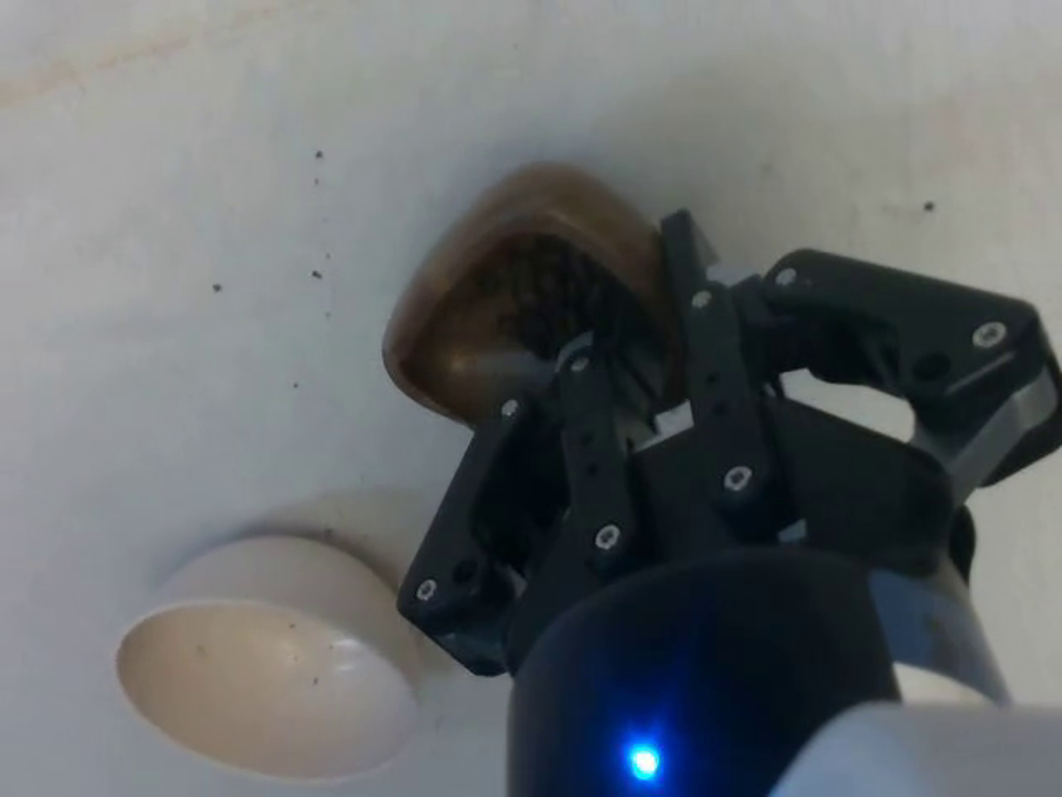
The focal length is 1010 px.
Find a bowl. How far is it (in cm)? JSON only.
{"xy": [264, 671], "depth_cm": 44.8}
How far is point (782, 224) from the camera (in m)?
0.298
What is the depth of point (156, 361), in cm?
35.9
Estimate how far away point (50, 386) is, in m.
0.373
